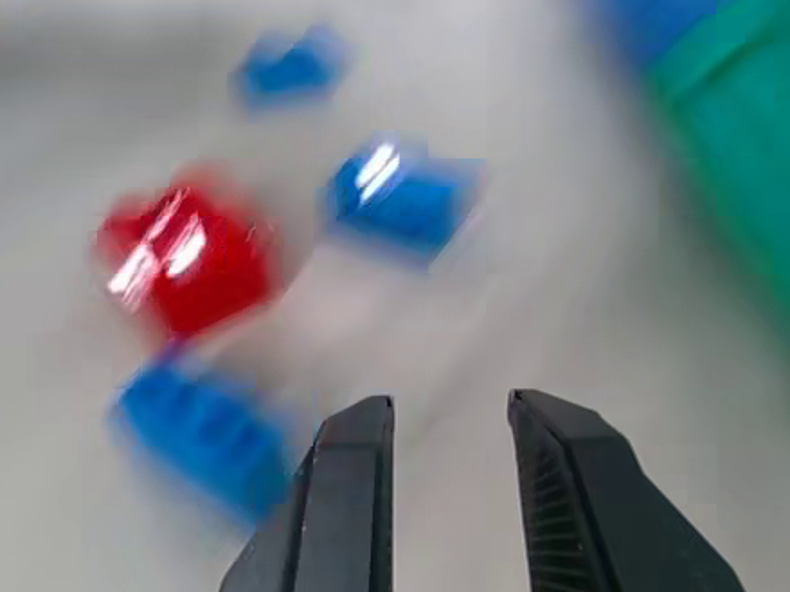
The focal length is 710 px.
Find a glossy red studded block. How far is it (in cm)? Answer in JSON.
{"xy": [186, 251], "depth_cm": 16.3}
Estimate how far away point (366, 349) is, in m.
0.17
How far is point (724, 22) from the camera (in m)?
0.17
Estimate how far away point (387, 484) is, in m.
0.07
